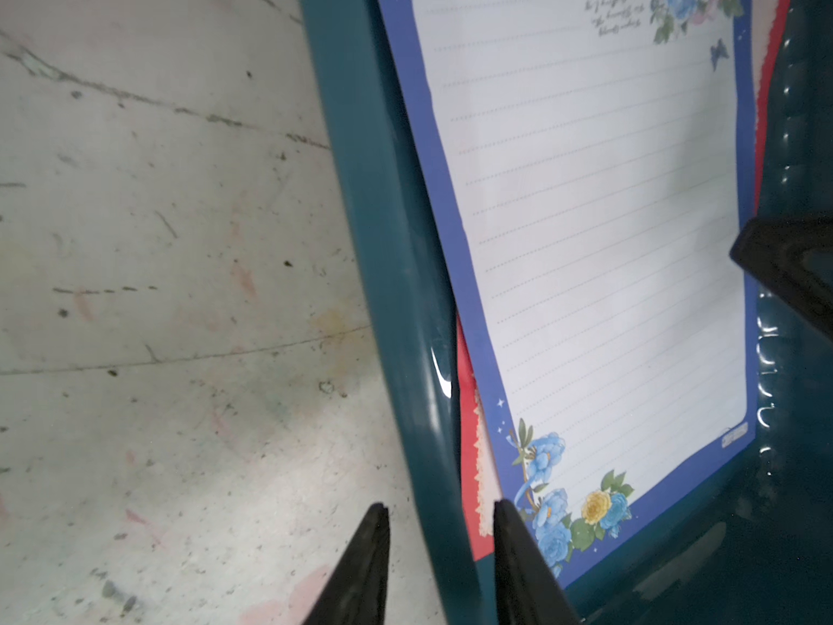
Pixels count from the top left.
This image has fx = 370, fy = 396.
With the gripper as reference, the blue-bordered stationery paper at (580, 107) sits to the right.
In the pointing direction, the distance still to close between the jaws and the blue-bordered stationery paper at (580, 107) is 9 cm.
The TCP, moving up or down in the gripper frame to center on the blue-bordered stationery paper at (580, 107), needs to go 9 cm up.
